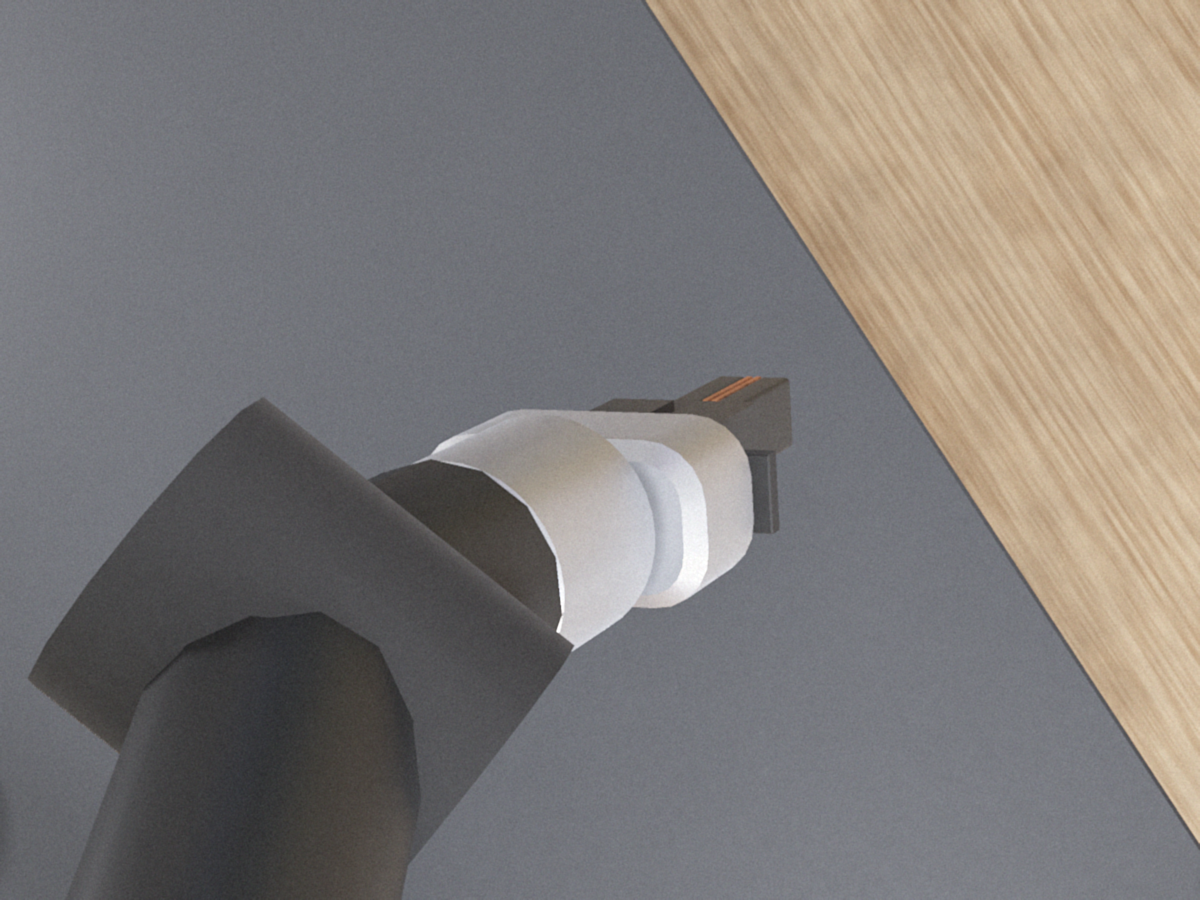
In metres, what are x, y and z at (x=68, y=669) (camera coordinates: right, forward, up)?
(-0.116, 0.594, -0.048)

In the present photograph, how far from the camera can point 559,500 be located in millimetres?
687

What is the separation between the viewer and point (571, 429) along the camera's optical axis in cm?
72.2

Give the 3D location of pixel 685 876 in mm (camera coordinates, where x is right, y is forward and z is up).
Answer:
(37, 1168, -184)

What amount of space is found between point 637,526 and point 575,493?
0.028m

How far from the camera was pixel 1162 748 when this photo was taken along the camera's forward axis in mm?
2106

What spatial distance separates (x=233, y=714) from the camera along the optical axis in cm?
55.1

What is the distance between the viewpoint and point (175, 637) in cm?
58.3

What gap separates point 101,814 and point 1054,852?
697mm

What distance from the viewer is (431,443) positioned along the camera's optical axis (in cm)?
116.8

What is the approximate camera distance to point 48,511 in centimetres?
116.8

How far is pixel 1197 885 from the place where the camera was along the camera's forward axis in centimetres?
116.8

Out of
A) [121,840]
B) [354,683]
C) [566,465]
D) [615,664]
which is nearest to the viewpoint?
[121,840]

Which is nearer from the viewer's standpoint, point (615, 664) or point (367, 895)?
point (367, 895)

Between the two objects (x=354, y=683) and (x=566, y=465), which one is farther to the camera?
(x=566, y=465)

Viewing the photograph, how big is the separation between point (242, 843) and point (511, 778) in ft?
2.158

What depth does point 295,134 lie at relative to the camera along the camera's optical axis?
1168 mm

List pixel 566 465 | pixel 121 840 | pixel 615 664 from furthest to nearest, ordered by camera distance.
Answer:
pixel 615 664
pixel 566 465
pixel 121 840

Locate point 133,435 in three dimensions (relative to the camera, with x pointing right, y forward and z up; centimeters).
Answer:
(-20.1, 116.8, 0.6)

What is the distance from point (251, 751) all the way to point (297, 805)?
0.056 feet

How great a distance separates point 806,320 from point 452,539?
0.549m

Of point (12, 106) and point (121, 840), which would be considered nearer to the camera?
point (121, 840)

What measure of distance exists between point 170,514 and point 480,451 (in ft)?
0.409
